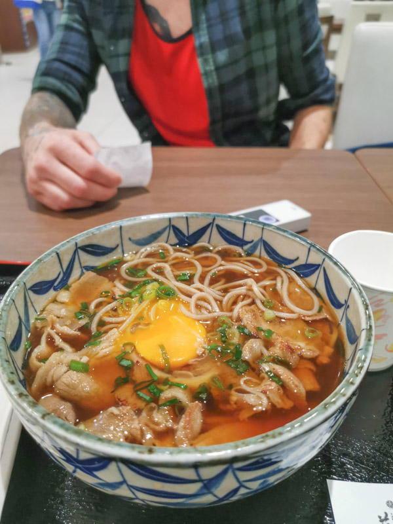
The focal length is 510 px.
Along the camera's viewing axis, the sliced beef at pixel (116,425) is 26.5 cm out.
